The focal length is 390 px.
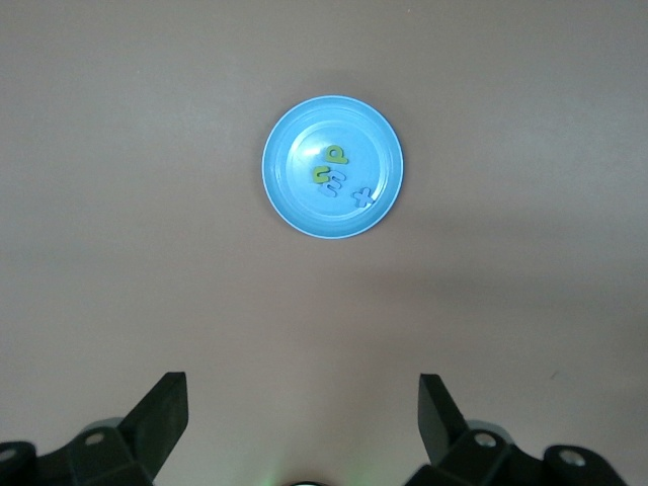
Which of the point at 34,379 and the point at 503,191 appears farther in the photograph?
the point at 34,379

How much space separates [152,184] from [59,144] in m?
0.15

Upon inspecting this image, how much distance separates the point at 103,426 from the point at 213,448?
66.5 cm

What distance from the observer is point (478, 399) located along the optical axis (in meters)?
0.65

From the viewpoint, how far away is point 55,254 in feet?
2.04

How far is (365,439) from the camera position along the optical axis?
67.1 cm

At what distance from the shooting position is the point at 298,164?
57.3 cm

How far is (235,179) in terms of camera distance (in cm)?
58.8

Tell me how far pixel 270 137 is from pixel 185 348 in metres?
0.37

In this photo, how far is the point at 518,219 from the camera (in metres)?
0.58

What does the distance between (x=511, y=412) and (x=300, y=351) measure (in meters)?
0.37

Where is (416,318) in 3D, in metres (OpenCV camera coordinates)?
(0.142, 0.113, 0.623)

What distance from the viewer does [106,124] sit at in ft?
1.89

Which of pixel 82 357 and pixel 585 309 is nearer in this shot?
pixel 585 309

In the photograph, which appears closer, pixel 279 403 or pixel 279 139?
pixel 279 139

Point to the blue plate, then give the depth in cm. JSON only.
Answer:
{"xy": [294, 197], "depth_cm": 58.1}

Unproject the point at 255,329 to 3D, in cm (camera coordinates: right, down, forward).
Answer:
(-11.6, 13.3, 63.6)

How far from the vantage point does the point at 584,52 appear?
536 mm
